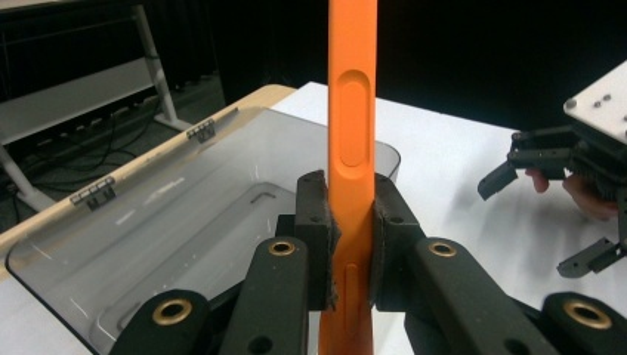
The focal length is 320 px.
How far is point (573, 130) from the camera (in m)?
0.27
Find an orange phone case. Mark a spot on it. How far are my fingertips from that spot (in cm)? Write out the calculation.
Where the fingertips would meet: at (340, 198), depth ~ 11.4 cm
Orange phone case: at (345, 321), depth ~ 8.9 cm
Ahead = object depth - fingertip depth = 8.9 - 11.4 = -2.5 cm
Right of the fingertips ~ -0.1 cm
Down from the fingertips ~ 3.3 cm
Distance = sqrt(ahead**2 + right**2 + down**2) = sqrt((-2.5)**2 + (-0.1)**2 + 3.3**2) = 4.1 cm
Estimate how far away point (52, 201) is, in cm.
132.9
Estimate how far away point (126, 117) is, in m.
1.88
